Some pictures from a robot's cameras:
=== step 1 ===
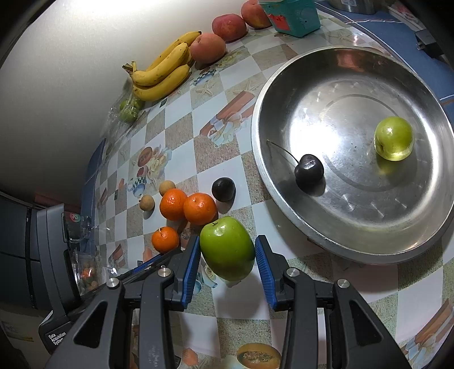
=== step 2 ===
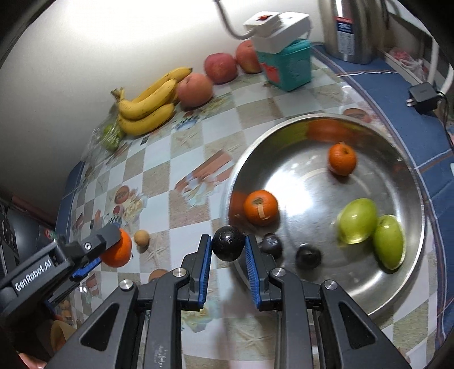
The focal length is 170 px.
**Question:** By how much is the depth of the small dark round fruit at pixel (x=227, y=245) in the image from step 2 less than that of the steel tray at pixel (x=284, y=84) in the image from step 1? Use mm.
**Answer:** 45 mm

